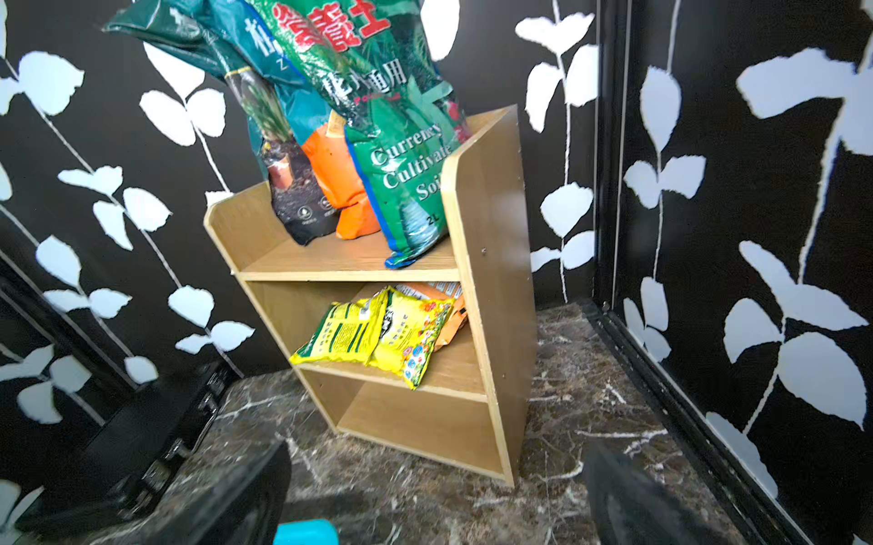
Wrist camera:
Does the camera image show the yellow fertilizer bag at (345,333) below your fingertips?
No.

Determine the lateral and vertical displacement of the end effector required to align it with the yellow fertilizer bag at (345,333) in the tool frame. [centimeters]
12.3 centimetres left, 16.2 centimetres down.

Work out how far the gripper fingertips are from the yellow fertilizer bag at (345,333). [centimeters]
Approx. 35.0 centimetres.

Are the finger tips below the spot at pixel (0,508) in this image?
No.

